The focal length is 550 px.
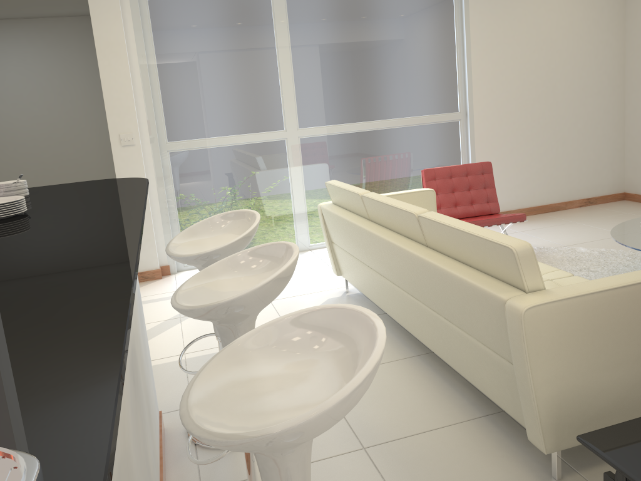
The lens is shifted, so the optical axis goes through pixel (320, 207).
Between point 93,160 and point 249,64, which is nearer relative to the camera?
point 249,64

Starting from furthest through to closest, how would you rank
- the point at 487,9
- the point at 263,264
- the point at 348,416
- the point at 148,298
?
the point at 487,9 → the point at 148,298 → the point at 348,416 → the point at 263,264

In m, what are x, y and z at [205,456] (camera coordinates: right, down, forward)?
(-0.51, 1.10, 2.45)

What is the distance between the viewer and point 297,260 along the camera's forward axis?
5.91ft

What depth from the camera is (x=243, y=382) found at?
1224mm

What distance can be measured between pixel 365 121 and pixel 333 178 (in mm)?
687

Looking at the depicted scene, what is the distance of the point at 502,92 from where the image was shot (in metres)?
6.16

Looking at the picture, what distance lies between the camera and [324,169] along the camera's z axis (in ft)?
19.0

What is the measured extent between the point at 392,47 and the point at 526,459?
4.46 metres

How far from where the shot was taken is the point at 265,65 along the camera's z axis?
545 cm

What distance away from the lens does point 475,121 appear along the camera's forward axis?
6121mm

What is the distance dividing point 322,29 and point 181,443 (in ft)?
13.8

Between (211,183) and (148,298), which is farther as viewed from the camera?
(211,183)

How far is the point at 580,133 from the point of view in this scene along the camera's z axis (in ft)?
21.4

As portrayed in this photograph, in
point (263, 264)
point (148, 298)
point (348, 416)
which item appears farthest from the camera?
point (148, 298)

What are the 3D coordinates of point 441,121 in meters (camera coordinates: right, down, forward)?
(1.32, -0.94, 6.07)

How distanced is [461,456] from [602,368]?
2.24 ft

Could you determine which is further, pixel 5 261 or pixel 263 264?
pixel 263 264

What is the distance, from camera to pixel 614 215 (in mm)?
6135

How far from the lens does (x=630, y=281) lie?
2.02 metres

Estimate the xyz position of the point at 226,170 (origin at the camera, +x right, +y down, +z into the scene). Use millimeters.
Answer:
(-928, -374, 5496)

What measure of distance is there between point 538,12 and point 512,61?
1.99 ft

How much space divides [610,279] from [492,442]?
34.2 inches
